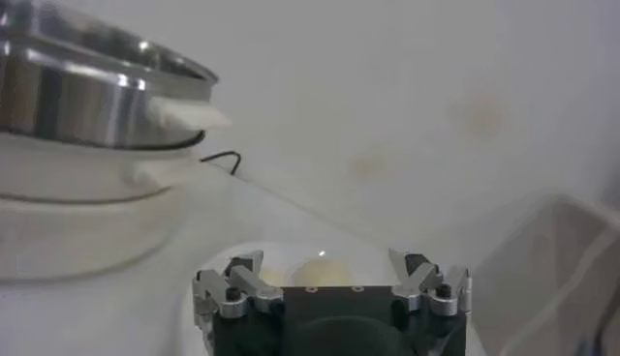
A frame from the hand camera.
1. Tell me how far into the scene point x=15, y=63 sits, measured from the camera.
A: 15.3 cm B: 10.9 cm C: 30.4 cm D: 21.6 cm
D
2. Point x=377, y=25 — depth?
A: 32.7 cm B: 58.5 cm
B
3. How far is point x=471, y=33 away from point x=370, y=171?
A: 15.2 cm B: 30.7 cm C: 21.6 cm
B
